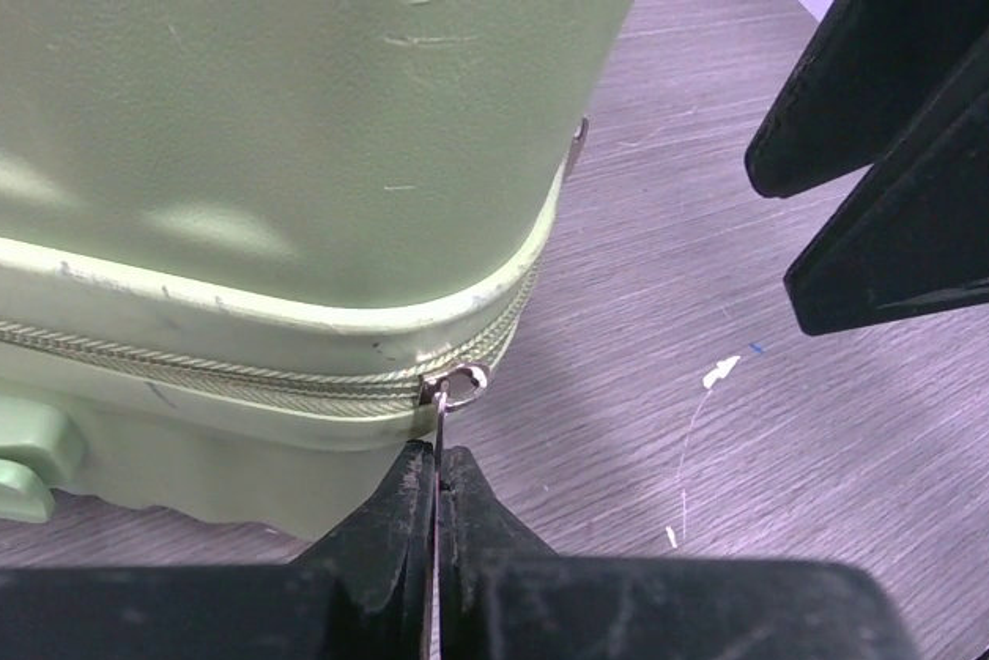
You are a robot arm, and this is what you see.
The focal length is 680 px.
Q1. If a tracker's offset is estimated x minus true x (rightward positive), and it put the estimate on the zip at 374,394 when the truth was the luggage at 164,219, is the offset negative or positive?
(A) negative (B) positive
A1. (B) positive

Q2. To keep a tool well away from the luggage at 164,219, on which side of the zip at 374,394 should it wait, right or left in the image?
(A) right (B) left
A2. (A) right

